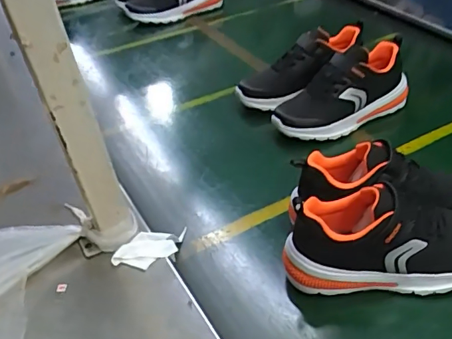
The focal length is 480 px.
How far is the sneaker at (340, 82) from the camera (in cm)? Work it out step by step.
Edge pixels: (271, 122), (401, 58)
True size parallel to the image plane ≈ 24.8 cm
Apparent size = √((401 - 271)² + (122 - 58)²) = 145 px
Distance from the camera = focal length × true size / apparent size = 480 × 24.8 / 145 = 82.1 cm
